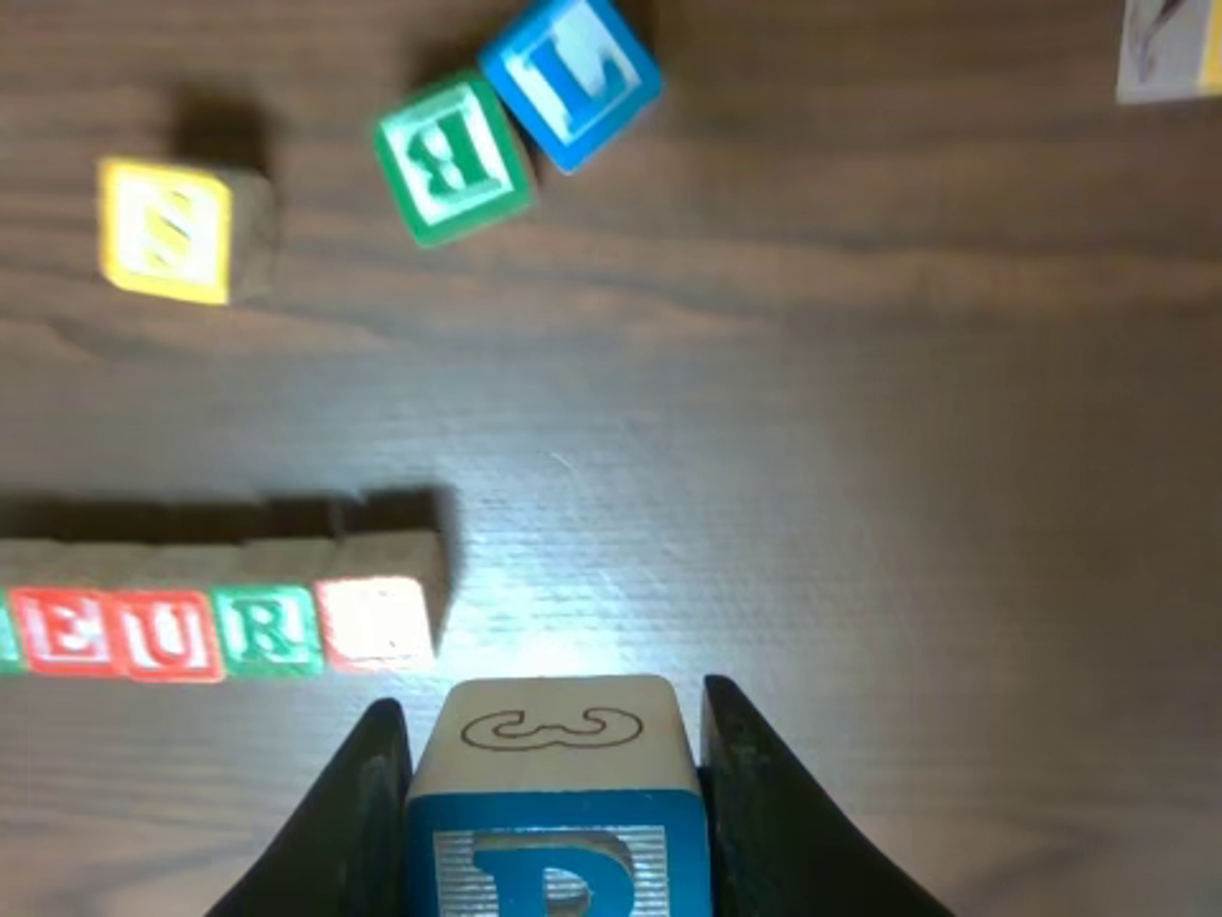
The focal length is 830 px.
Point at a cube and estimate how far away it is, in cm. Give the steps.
Position in the image: (556, 813)
Edge pixels: (408, 797), (701, 797)
Size in the image = 701 - 408 = 293 px
Real size ≈ 2.8 cm
Distance = focal length · real size / size in the image = 830 · 2.8 / 293 = 7.9 cm
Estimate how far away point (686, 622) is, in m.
0.259
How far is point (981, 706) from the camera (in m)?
0.262
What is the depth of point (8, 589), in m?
0.238
